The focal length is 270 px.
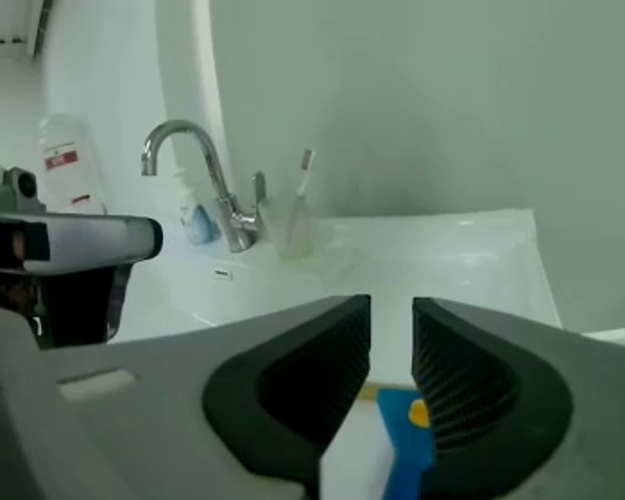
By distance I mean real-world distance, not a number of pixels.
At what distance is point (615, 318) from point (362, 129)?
69.1cm

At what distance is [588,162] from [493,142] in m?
0.174

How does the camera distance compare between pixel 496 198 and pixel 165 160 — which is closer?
pixel 496 198

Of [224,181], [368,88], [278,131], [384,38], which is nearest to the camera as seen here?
[384,38]

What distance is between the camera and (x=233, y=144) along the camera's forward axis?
734mm

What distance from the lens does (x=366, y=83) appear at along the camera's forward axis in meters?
0.439

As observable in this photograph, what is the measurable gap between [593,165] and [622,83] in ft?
0.492

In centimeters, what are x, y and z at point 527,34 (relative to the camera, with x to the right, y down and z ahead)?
(31.7, -32.1, 23.5)

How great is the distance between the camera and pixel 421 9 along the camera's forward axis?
0.311 m

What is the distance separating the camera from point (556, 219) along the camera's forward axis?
354 mm

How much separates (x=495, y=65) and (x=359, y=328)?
1.481 feet

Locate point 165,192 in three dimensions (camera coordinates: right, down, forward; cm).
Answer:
(-43.0, -14.3, 77.9)

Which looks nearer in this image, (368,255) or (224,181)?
(368,255)

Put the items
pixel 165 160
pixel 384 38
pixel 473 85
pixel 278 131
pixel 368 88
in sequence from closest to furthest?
1. pixel 473 85
2. pixel 384 38
3. pixel 368 88
4. pixel 278 131
5. pixel 165 160

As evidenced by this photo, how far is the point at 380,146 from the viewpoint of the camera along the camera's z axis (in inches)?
19.09

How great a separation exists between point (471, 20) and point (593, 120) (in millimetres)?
271

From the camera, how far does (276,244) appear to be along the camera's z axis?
0.468 metres

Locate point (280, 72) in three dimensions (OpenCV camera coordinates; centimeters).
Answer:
(-9.5, -39.0, 54.2)

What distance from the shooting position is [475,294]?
0.964 ft

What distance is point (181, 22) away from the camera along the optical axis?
1.913 feet

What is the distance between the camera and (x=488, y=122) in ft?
1.139

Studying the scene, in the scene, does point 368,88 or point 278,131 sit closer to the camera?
point 368,88

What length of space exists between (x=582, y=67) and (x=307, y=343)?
1.669 feet
